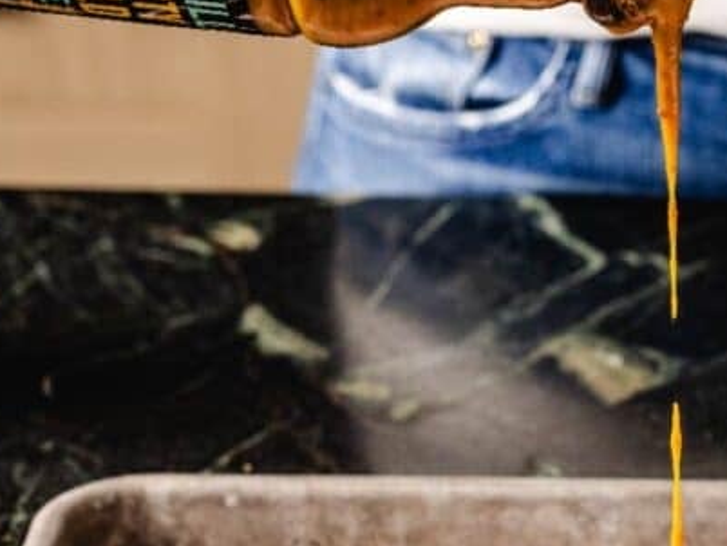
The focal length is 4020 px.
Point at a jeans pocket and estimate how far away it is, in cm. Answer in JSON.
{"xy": [451, 82], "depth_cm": 137.9}
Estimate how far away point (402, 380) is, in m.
1.293
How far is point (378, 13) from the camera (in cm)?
101.7
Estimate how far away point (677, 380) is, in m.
1.295
